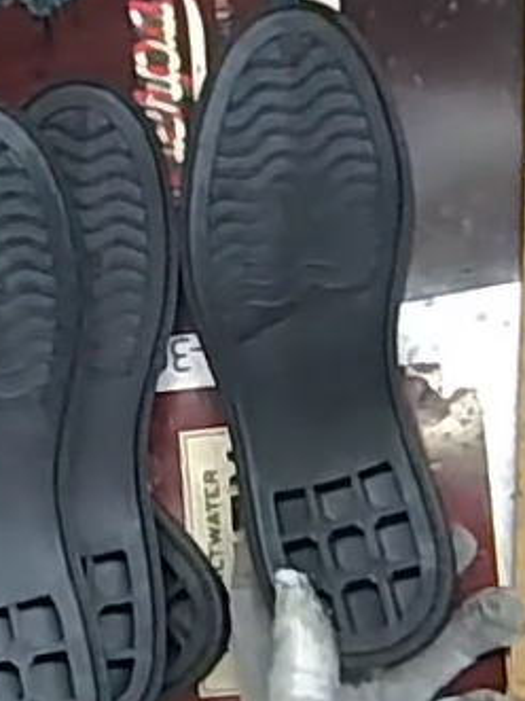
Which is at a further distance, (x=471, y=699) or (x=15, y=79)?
(x=15, y=79)

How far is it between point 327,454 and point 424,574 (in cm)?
5.6

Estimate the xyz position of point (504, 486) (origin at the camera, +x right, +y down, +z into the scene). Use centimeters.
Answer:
(9.0, 5.1, 45.1)

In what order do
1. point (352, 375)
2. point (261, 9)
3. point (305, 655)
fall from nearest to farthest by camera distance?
1. point (305, 655)
2. point (352, 375)
3. point (261, 9)

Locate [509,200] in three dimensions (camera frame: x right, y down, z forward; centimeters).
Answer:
(9.1, -5.5, 46.4)

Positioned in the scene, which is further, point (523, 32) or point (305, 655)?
point (523, 32)

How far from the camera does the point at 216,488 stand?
0.475m

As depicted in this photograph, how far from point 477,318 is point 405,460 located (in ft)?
0.243

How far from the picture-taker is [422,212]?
18.66 inches

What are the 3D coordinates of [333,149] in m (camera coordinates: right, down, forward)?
(0.027, -0.077, 0.476)

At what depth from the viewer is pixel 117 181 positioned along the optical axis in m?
0.479

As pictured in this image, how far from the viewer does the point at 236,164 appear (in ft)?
1.580

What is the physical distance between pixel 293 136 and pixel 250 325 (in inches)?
3.03

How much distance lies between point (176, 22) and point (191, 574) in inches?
8.80

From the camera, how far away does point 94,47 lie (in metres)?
0.504

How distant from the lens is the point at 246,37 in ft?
1.598

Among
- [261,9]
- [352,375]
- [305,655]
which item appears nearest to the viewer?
[305,655]

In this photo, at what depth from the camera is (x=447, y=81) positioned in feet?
1.569

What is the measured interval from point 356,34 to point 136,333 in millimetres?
143

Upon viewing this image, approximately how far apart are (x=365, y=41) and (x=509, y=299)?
11.4cm

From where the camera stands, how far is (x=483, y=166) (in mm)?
467

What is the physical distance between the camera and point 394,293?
45.2 cm

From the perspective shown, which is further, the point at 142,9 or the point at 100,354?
the point at 142,9
